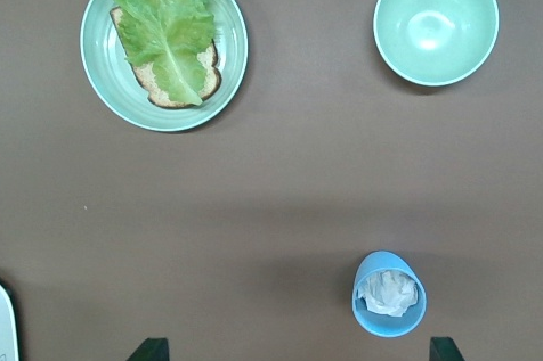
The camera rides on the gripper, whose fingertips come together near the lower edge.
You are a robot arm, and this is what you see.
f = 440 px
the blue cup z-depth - 19.4 inches
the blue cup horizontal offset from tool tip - 2.6 inches right
